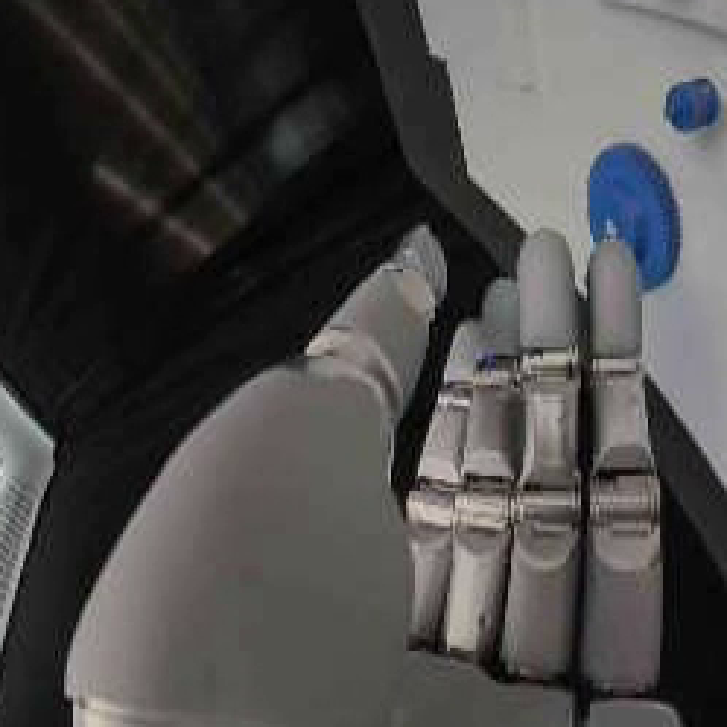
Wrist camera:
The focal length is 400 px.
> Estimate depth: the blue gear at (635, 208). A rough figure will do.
roughly 16 cm
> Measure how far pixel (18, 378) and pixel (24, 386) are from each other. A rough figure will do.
roughly 5 cm
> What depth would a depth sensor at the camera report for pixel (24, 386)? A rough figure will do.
roughly 126 cm
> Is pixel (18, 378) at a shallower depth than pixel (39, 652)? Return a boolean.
false
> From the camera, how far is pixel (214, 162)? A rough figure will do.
roughly 99 cm
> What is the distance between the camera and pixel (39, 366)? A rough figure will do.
roughly 123 cm
